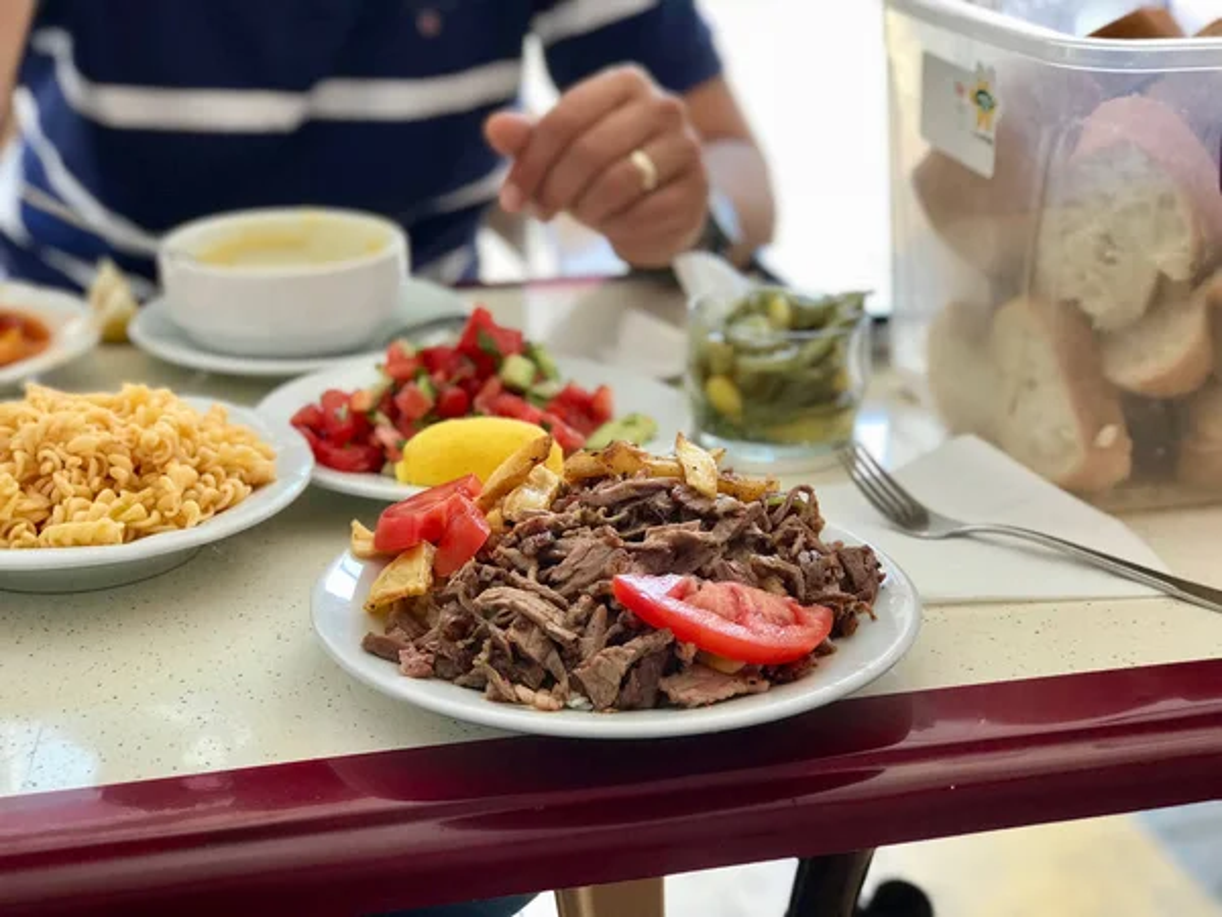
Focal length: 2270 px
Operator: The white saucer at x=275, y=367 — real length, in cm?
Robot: About 17.1cm.
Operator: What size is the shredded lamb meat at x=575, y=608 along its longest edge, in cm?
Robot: About 17.9cm.
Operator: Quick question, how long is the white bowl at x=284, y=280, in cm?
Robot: About 12.2cm.
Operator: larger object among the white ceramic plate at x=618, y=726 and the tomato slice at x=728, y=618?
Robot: The white ceramic plate.
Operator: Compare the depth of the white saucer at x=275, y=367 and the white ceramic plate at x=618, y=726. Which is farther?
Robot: The white saucer.
